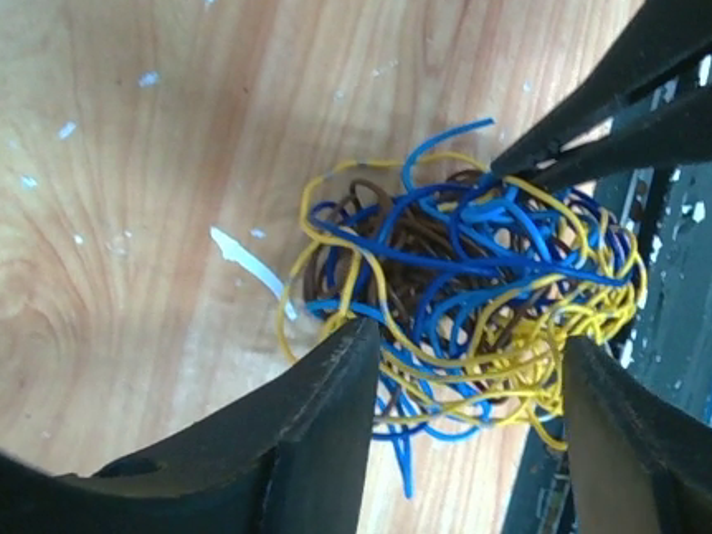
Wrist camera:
does the point at (435, 179) sit closer to the lens than the point at (73, 114) does
True or false?
false
Could you estimate how far the point at (66, 95) is from the camera?
6.6 in
depth of the point at (474, 267)
6.1 in
I'd like the distance from the camera to the point at (207, 113).
7.1 in
Please tell me whether the point at (58, 45) or the point at (306, 528) is farther from the camera.
the point at (58, 45)
Give the 3D distance separating the point at (73, 114) and the point at (66, 95).
0.2 in
